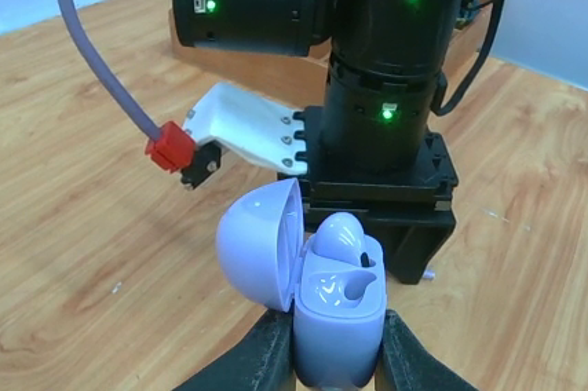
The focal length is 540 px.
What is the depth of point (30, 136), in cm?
44.3
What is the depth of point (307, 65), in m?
0.50
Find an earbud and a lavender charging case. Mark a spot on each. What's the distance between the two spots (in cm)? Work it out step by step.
Earbud: pixel (338, 241), depth ~ 13.1 cm
Lavender charging case: pixel (335, 287), depth ~ 12.0 cm
Difference in the image plane ~ 1.0 cm
Depth difference = 13.1 - 12.0 = 1.1 cm
Straight-line distance = sqrt(difference in the image plane**2 + depth difference**2) = sqrt(1.0**2 + 1.1**2) = 1.5 cm
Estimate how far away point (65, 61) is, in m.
0.54
